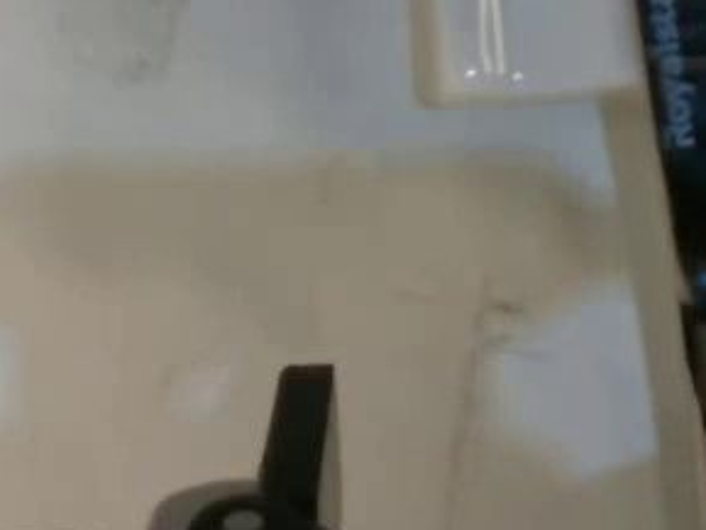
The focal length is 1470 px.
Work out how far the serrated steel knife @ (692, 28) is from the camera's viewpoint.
about 7.9 in
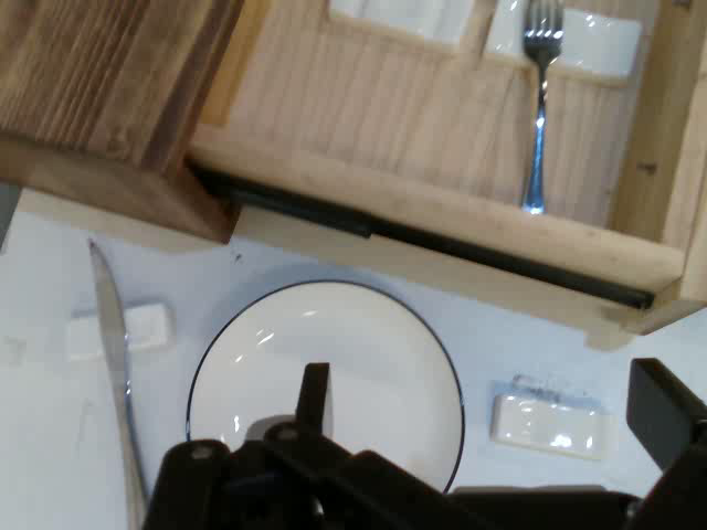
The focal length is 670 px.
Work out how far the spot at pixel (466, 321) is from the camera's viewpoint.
about 18.6 in
